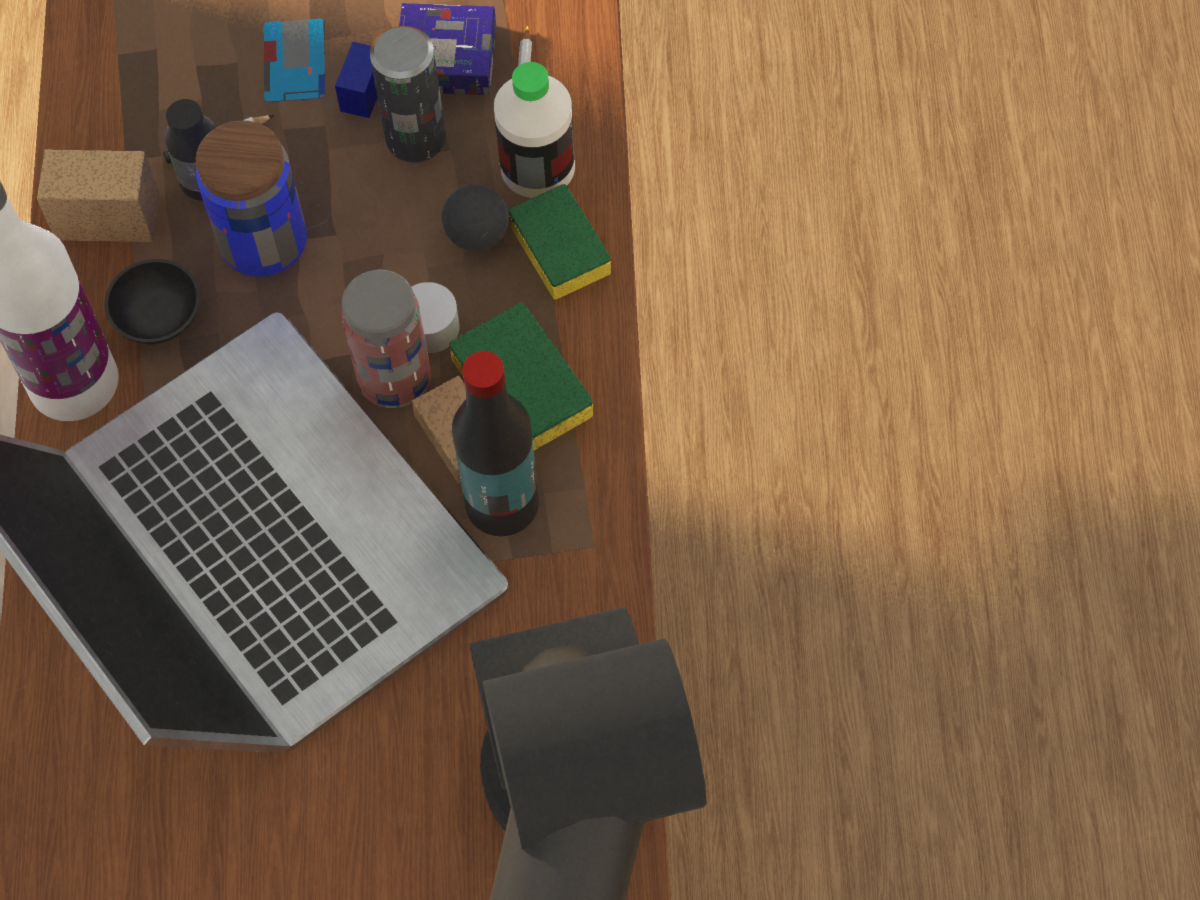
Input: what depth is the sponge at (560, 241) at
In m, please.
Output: 2.0
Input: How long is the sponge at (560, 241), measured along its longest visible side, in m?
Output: 0.1
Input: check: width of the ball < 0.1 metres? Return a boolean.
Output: true
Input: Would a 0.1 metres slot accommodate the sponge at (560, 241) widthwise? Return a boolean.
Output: true
